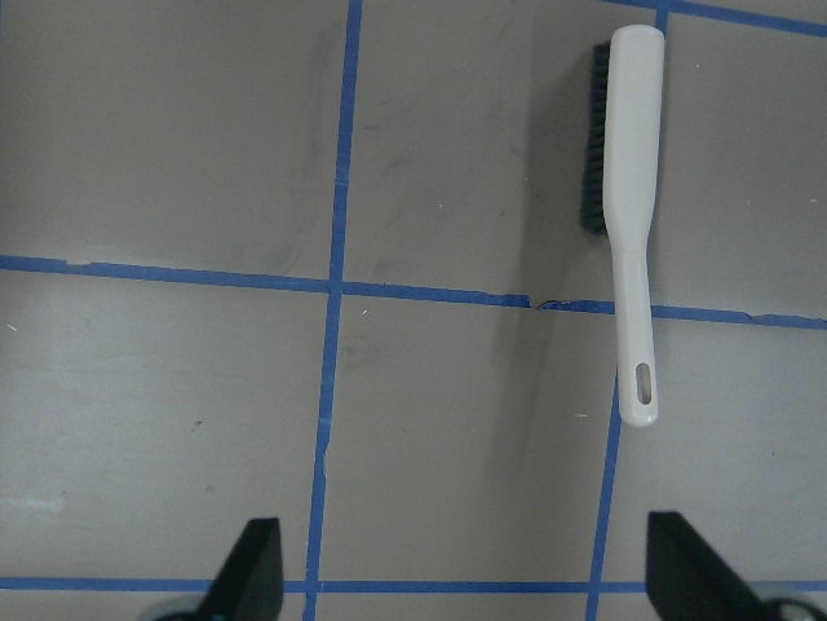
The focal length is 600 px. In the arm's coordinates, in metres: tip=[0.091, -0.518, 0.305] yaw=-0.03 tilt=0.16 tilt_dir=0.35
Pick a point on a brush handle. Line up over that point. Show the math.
Brush handle: pixel (636, 57)
Going straight down, the gripper lands at: (377, 371)
Gap right in the image ≈ 0.180 m
Gap up in the image ≈ 0.218 m
Image right, in the arm's axes = (cos(yaw), sin(yaw)) = (cos(-0.03), sin(-0.03)) = (1.000, -0.030)
Image up, in the arm's axes = (-sin(yaw), cos(yaw)) = (0.030, 1.000)
Move = gap right × image right + gap up × image up = 0.180 × (1.000, -0.030) + 0.218 × (0.030, 1.000) = (0.187, 0.213) m
New position = tip + move = (0.091, -0.518) + (0.187, 0.213) = (0.278, -0.305) m
Length of the move = √(0.187² + 0.213²) = 0.283 m
Lined up to begin with (within 0.02 m)? 0.283 ≥ 0.02, so no
